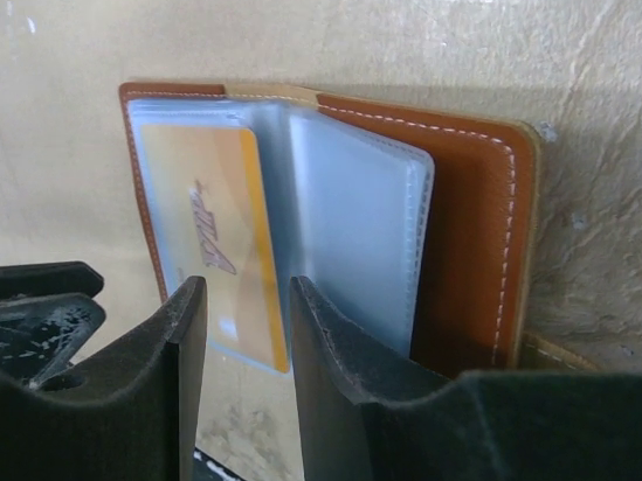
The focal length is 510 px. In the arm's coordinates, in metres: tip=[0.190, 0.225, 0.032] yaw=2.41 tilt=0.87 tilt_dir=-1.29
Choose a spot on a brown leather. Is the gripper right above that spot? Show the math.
Brown leather: at (482, 150)
Where the gripper would land: (272, 271)
Offset right in the image ≈ 0.052 m
Offset up in the image ≈ 0.050 m
Image right, in the arm's axes = (cos(yaw), sin(yaw)) = (cos(2.41), sin(2.41)) = (-0.744, 0.668)
Image up, in the arm's axes = (-sin(yaw), cos(yaw)) = (-0.668, -0.744)
Move = offset right × image right + offset up × image up = 0.052 × (-0.744, 0.668) + 0.050 × (-0.668, -0.744) = (-0.072, -0.002) m
Goal = tip + move = (0.190, 0.225) + (-0.072, -0.002) = (0.118, 0.223) m
Length of the move = √((-0.072)² + (-0.002)²) = 0.072 m
Lined up (within 0.02 m)? 0.072 ≥ 0.02, so no
